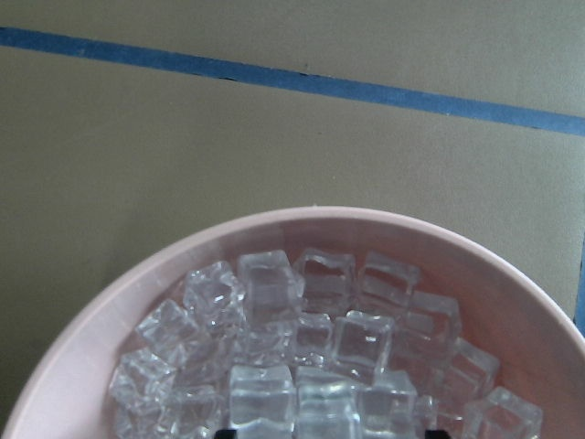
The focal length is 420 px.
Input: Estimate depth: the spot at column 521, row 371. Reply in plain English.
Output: Roughly 17.0 centimeters from the viewpoint.
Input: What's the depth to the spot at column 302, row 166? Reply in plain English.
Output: About 23.0 centimeters from the camera.
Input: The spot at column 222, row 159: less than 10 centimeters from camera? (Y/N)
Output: N
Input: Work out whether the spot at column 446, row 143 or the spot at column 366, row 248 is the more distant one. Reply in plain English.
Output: The spot at column 446, row 143, I'd say.
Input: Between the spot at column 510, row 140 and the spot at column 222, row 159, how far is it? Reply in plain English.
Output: Around 16.0 centimeters, point to point.
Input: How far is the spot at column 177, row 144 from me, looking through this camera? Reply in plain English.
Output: Its depth is about 22.6 centimeters.
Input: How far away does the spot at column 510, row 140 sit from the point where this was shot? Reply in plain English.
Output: 23.6 centimeters.
